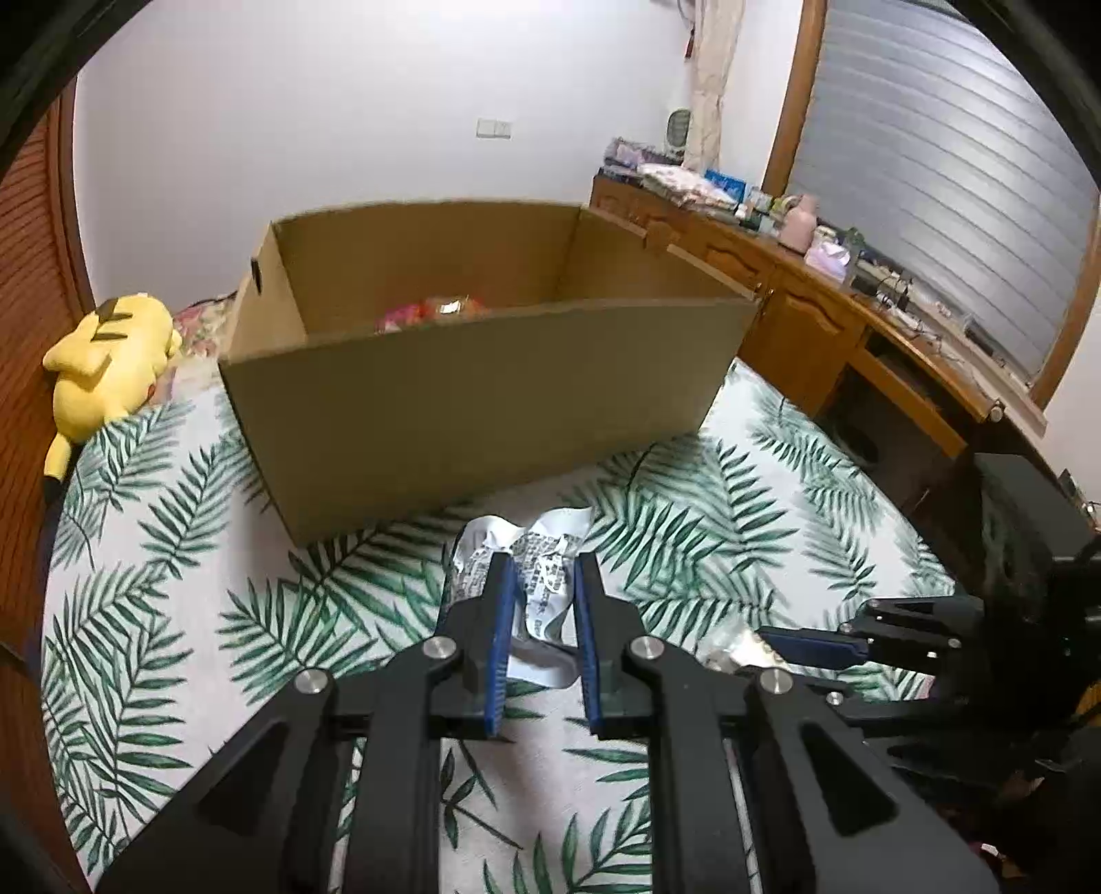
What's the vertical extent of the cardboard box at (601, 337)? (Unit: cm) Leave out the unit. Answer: 12.1
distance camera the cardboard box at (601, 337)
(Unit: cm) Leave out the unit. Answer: 19.9
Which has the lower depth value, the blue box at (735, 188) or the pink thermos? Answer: pink thermos
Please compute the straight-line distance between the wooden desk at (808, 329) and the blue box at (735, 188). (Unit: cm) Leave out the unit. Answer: 86.2
